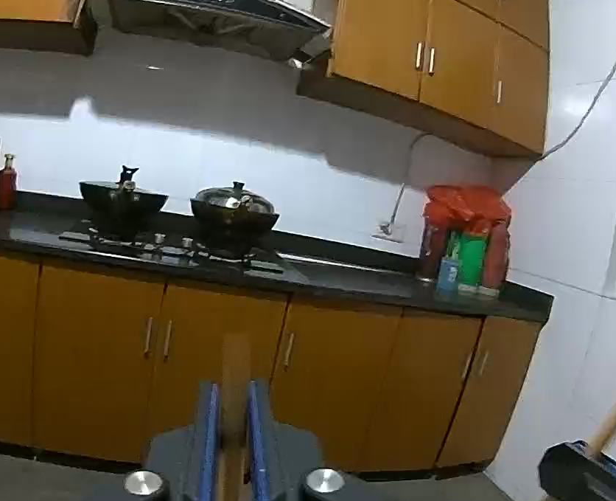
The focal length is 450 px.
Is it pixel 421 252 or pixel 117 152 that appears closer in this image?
pixel 117 152

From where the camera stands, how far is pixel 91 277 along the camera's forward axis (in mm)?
1225

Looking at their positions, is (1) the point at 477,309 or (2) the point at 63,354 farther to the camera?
(1) the point at 477,309

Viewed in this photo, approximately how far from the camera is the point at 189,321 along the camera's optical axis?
1.34m

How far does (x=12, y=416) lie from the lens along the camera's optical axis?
1188 mm

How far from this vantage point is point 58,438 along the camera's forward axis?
1250mm

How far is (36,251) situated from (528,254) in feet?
6.71

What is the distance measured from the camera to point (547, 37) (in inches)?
75.64

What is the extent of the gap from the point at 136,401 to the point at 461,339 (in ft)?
3.96

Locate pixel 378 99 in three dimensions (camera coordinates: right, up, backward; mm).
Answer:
(305, 623, -1807)

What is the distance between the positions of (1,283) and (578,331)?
6.983 feet

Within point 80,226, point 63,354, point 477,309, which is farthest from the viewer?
point 477,309

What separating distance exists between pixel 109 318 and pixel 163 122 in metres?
0.91

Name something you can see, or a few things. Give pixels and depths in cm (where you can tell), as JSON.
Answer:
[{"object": "stove", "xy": [171, 251], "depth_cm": 141.6}, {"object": "black counter", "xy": [29, 228]}]

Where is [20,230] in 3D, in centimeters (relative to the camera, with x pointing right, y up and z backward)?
(-91.6, 7.7, -125.2)

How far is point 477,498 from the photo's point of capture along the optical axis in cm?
166.9

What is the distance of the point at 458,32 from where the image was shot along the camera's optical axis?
1.74 m

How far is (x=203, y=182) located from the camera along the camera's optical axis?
1.86 m
